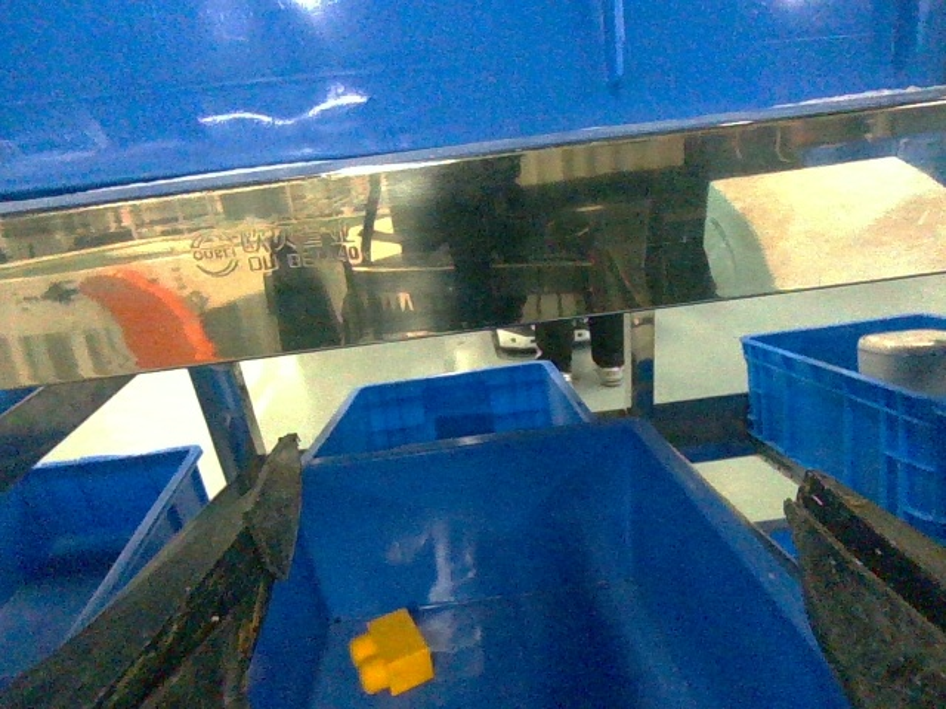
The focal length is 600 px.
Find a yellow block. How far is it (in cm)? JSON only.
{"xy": [392, 660], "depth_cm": 51.0}
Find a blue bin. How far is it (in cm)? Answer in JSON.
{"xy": [569, 569], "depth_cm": 60.4}
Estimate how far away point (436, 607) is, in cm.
60.8
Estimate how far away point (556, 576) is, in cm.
60.6
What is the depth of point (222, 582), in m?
0.08
